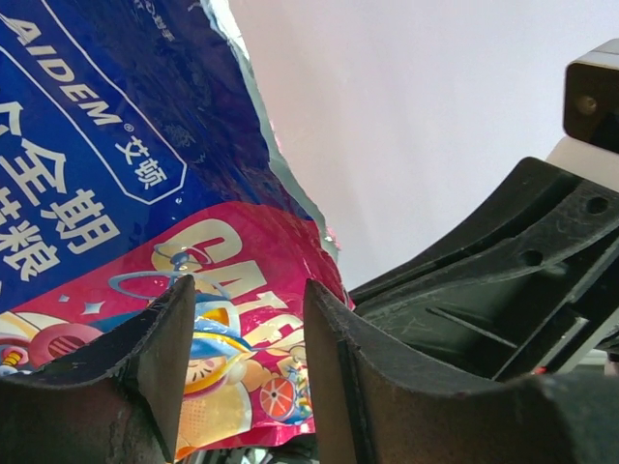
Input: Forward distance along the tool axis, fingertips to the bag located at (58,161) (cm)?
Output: 1.7 centimetres more.
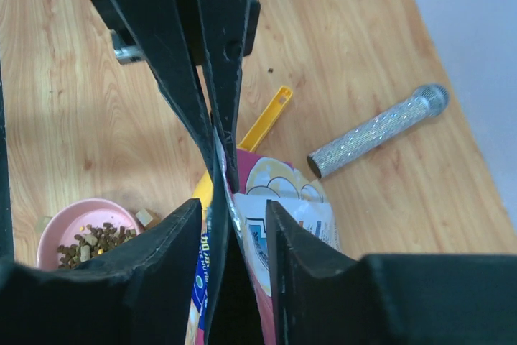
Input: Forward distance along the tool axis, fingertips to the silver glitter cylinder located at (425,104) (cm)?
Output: 28.0 centimetres more.
